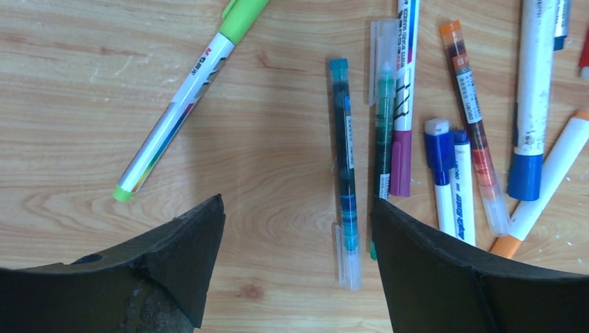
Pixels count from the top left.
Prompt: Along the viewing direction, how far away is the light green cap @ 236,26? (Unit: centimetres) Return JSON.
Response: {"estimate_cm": 14.2}

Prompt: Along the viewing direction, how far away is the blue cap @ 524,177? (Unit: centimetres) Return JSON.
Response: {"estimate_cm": 18.8}

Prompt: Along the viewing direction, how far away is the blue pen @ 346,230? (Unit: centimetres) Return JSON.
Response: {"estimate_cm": 18.1}

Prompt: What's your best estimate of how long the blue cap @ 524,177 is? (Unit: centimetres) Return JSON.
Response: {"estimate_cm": 2.9}

